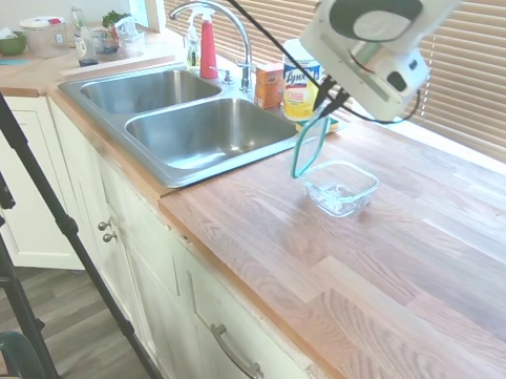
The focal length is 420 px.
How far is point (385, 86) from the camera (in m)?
0.591
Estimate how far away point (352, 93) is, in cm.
65.1
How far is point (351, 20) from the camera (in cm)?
45.4
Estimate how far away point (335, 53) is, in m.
0.626
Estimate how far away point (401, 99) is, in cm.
58.9
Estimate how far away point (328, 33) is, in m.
0.617
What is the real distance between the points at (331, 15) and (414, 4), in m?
0.091
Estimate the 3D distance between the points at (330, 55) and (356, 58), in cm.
5.5
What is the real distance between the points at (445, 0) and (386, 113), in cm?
19.3
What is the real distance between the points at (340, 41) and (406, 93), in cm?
12.5
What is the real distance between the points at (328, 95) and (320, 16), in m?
0.133
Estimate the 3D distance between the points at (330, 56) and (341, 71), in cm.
3.0
